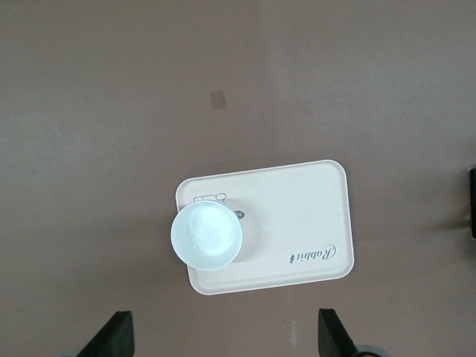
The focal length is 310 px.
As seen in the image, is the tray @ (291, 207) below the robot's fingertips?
no
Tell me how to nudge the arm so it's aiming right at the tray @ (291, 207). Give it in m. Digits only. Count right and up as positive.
(0.091, 0.007)
